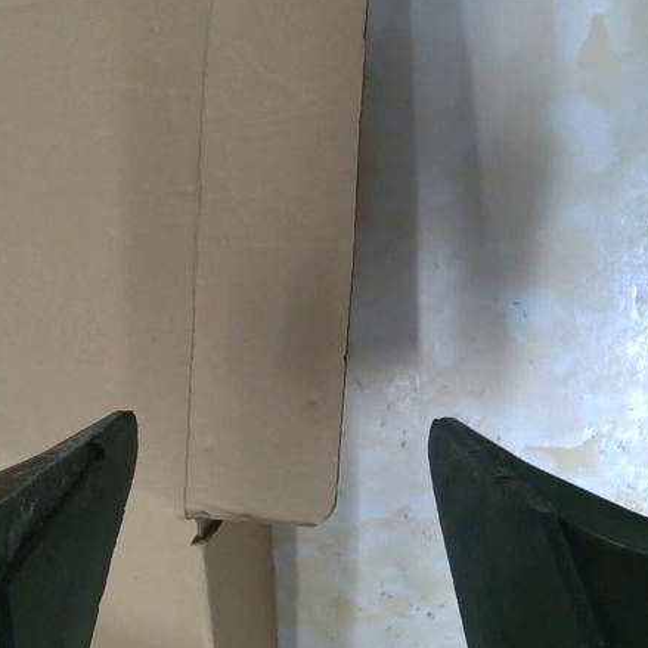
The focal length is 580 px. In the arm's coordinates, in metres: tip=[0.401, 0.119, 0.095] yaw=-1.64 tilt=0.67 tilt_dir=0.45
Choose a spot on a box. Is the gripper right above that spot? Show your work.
Box: at (86, 191)
Spot straight below the gripper: (309, 393)
Offset right in the image ≈ -0.093 m
Offset up in the image ≈ 0.056 m
Image right, in the arm's axes = (cos(yaw), sin(yaw)) = (cos(-1.64), sin(-1.64)) = (-0.069, -0.998)
Image up, in the arm's axes = (-sin(yaw), cos(yaw)) = (0.998, -0.069)
Move = offset right × image right + offset up × image up = -0.093 × (-0.069, -0.998) + 0.056 × (0.998, -0.069) = (0.062, 0.089) m
Goal = tip + move = (0.401, 0.119) + (0.062, 0.089) = (0.463, 0.208) m
Distance to move = √(0.062² + 0.089²) = 0.108 m
Lined up (within 0.02 m)? 0.108 ≥ 0.02, so no
